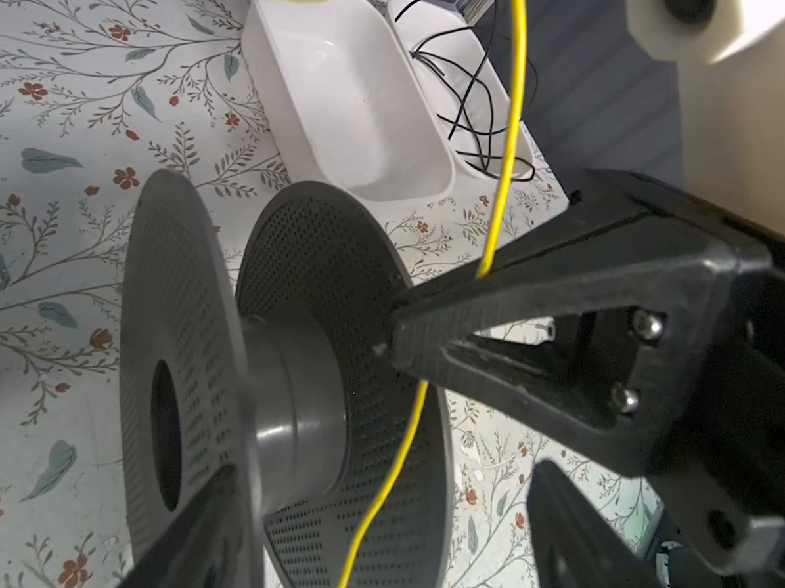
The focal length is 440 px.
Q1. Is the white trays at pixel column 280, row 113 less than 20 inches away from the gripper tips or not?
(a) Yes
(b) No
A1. (a)

